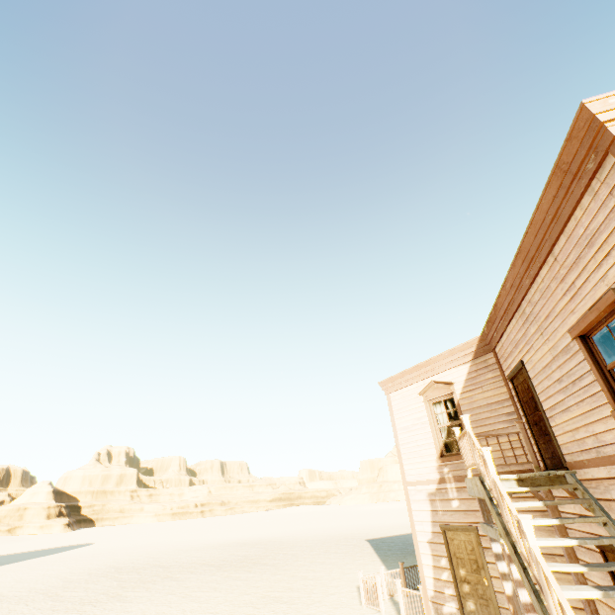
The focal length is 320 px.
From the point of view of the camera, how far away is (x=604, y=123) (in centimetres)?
348

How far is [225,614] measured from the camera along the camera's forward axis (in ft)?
36.7

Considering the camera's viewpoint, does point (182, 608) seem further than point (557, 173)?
Yes

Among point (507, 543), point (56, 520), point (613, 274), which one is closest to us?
point (613, 274)

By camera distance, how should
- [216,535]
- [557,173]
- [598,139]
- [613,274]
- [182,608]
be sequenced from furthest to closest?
[216,535] > [182,608] > [557,173] > [613,274] > [598,139]

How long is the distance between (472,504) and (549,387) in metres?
4.41

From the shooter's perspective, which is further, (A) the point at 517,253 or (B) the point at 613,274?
(A) the point at 517,253

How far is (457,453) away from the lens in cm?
905

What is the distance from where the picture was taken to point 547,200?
4.64m

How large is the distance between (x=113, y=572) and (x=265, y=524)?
3478 centimetres

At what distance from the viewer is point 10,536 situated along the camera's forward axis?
54815 mm

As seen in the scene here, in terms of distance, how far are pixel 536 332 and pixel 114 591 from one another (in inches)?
842

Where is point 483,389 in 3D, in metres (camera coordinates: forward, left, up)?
(8.72, -4.87, -2.27)

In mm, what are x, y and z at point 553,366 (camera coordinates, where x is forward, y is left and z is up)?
(5703, -4424, -1070)

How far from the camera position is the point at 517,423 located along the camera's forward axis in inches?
299

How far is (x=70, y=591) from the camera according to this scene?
15861 mm

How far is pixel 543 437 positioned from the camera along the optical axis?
6.67m

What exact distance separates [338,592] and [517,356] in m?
12.5

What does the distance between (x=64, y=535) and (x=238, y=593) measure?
64042 mm

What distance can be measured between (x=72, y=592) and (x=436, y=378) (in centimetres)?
2067

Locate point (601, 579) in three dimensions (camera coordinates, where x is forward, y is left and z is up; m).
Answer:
(5.47, -5.12, -4.75)

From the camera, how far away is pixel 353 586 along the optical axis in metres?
13.5
